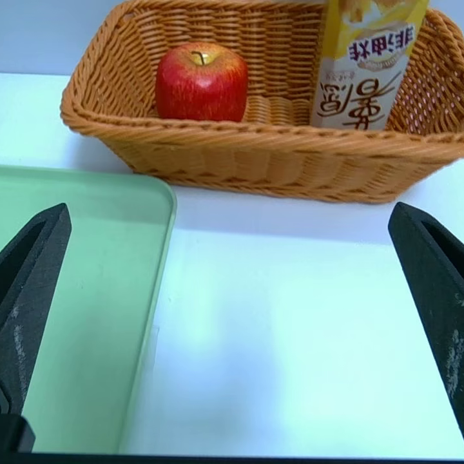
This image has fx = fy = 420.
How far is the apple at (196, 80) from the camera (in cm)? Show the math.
Actual size ≈ 7.4 cm
Edge pixels: (156, 79), (247, 82)
Apparent size = sqrt((247 - 156)^2 + (82 - 79)^2) = 91 px
Depth = focal length * actual size / apparent size = 420 * 7.4 / 91 = 34.2 cm
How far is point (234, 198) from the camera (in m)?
0.368
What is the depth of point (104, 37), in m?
0.350
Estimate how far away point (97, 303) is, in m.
0.300
